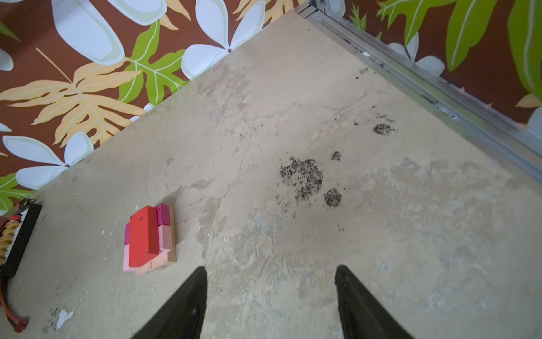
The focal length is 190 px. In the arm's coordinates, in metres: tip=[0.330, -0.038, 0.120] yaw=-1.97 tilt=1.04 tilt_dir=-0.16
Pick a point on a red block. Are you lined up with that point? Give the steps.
Red block: at (144, 223)
Spot straight below the gripper: (310, 281)
Error right in the picture ≈ -0.184 m
Error up in the picture ≈ 0.059 m
Picture right, in the arm's axes = (cos(yaw), sin(yaw)) = (cos(-1.97), sin(-1.97)) = (-0.389, -0.921)
Picture up, in the arm's axes = (-sin(yaw), cos(yaw)) = (0.921, -0.389)
Move = error right × picture right + error up × picture up = -0.184 × (-0.389, -0.921) + 0.059 × (0.921, -0.389) = (0.126, 0.147) m
New position = tip + move = (0.330, -0.038) + (0.126, 0.147) = (0.456, 0.109) m
Length of the move = √(0.126² + 0.147²) = 0.194 m
Lined up (within 0.02 m)? 0.194 ≥ 0.02, so no
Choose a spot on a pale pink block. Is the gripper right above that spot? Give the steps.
Pale pink block: at (164, 230)
Spot straight below the gripper: (310, 281)
Error right in the picture ≈ -0.170 m
Error up in the picture ≈ 0.054 m
Picture right, in the arm's axes = (cos(yaw), sin(yaw)) = (cos(-1.97), sin(-1.97)) = (-0.389, -0.921)
Picture up, in the arm's axes = (-sin(yaw), cos(yaw)) = (0.921, -0.389)
Move = error right × picture right + error up × picture up = -0.170 × (-0.389, -0.921) + 0.054 × (0.921, -0.389) = (0.116, 0.136) m
New position = tip + move = (0.330, -0.038) + (0.116, 0.136) = (0.446, 0.098) m
Length of the move = √(0.116² + 0.136²) = 0.179 m
Lined up (within 0.02 m)? 0.179 ≥ 0.02, so no
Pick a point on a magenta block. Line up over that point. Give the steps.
Magenta block: at (162, 208)
Spot straight below the gripper: (310, 281)
Error right in the picture ≈ -0.183 m
Error up in the picture ≈ 0.081 m
Picture right, in the arm's axes = (cos(yaw), sin(yaw)) = (cos(-1.97), sin(-1.97)) = (-0.389, -0.921)
Picture up, in the arm's axes = (-sin(yaw), cos(yaw)) = (0.921, -0.389)
Move = error right × picture right + error up × picture up = -0.183 × (-0.389, -0.921) + 0.081 × (0.921, -0.389) = (0.146, 0.137) m
New position = tip + move = (0.330, -0.038) + (0.146, 0.137) = (0.476, 0.099) m
Length of the move = √(0.146² + 0.137²) = 0.200 m
Lined up to begin with (within 0.02 m)? 0.200 ≥ 0.02, so no
